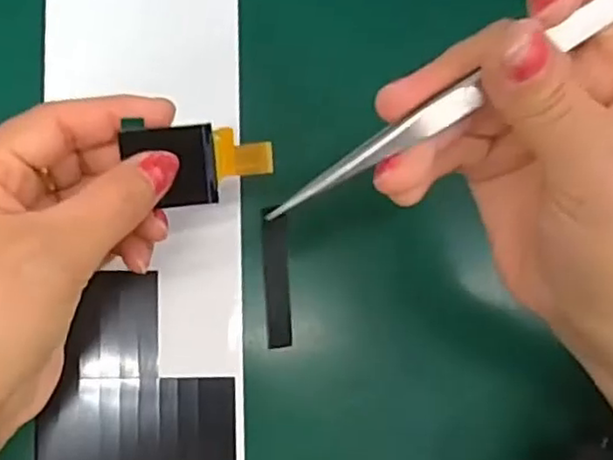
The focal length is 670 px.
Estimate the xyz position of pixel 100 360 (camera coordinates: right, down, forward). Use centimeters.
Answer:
(-9.7, 6.1, 30.3)

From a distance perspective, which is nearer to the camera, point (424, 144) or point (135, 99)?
point (424, 144)

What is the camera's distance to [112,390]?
0.30m

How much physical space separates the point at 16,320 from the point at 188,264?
104mm

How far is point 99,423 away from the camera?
29.8cm

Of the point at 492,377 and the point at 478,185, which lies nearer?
the point at 478,185

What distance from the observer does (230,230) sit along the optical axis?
0.29 meters

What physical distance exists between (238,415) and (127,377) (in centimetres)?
6.5

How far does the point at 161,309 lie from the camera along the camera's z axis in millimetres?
275

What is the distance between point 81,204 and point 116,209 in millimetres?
11

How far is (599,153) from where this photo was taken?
19.1 centimetres

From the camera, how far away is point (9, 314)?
0.18 metres

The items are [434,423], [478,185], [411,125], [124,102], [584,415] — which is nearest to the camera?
[411,125]

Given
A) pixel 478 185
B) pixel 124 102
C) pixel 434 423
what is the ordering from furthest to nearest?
pixel 434 423 > pixel 478 185 > pixel 124 102

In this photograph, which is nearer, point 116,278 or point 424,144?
point 424,144

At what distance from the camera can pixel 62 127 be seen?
215 millimetres

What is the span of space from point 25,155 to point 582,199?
0.544 ft

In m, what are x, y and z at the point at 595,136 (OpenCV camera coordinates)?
(0.075, -0.024, 0.191)

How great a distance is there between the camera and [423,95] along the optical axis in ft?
0.65

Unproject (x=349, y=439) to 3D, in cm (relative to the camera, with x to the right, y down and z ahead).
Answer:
(2.1, 10.5, 33.1)

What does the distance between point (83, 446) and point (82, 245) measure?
5.51 inches

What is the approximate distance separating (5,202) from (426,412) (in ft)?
0.71

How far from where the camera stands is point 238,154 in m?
0.24
